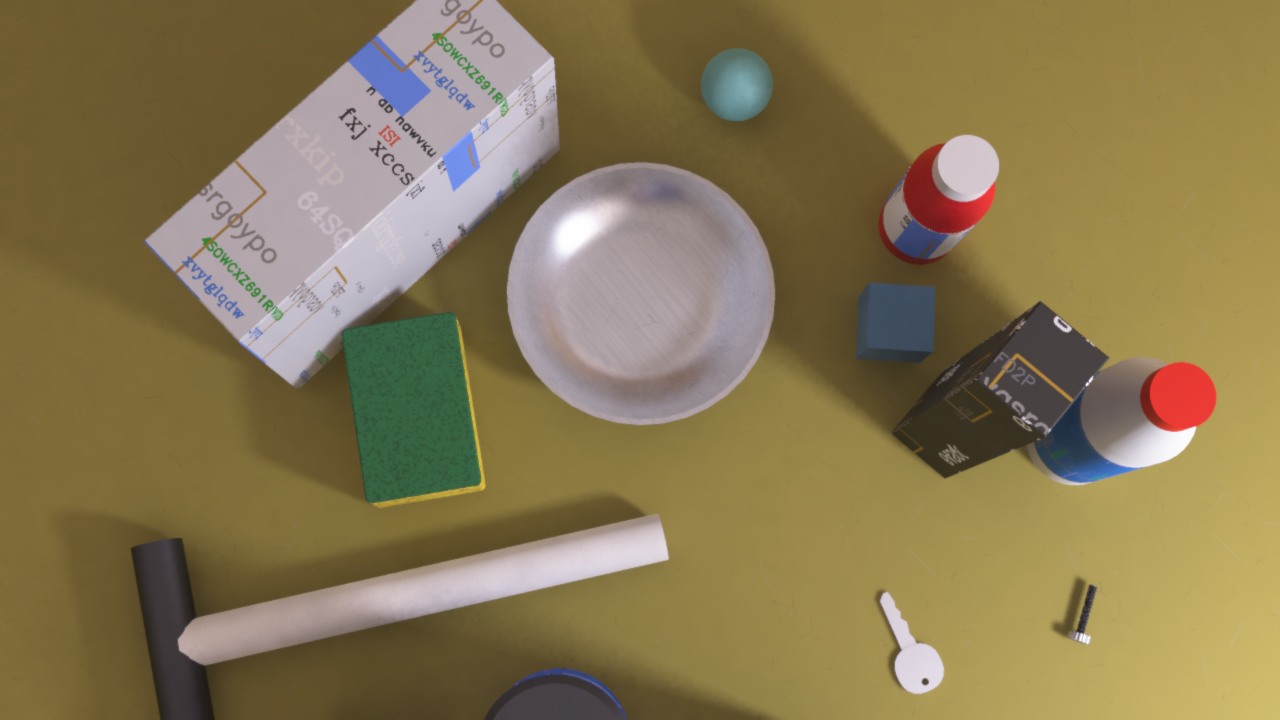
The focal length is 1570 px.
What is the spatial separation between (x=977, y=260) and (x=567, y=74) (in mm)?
253

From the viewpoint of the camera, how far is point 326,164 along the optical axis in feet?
2.385

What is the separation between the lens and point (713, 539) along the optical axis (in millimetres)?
849

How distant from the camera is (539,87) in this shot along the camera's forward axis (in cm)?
75.9

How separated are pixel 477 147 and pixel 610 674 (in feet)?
0.943

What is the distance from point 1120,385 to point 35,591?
0.565 metres

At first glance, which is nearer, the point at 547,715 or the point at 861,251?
the point at 547,715

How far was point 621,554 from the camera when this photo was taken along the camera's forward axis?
2.696ft

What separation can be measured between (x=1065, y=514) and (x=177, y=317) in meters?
0.497

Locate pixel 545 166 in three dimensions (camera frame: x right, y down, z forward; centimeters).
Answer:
(-5.3, -10.8, 88.1)

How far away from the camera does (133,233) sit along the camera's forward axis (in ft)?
2.845

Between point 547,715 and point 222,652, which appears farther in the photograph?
point 222,652

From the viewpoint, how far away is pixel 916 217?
2.643 feet

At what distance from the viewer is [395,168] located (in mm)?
728

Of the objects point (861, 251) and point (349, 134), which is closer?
point (349, 134)

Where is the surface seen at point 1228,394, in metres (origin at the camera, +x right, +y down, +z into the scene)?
(0.326, 0.019, 0.871)

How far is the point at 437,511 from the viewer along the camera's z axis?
84.7 cm

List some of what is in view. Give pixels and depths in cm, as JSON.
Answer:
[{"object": "box", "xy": [1001, 393], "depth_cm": 67.0}, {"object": "bottle", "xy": [939, 199], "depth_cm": 78.2}]
